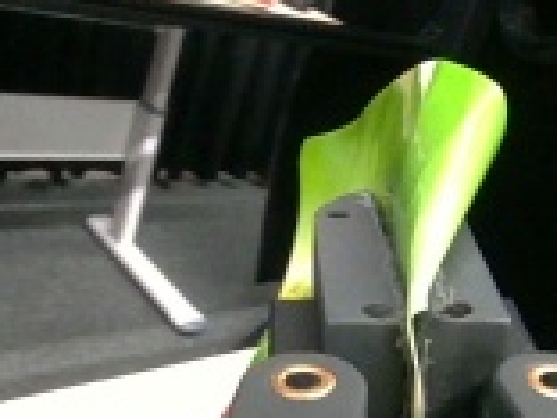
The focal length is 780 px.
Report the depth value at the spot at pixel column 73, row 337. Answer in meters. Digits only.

1.611

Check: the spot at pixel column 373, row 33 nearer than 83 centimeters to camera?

nope

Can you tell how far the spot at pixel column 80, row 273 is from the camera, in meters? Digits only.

1.821

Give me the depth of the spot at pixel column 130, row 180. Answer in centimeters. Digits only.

188.8

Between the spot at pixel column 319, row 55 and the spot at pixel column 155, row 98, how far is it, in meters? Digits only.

0.475

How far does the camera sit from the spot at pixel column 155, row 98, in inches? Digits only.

70.9

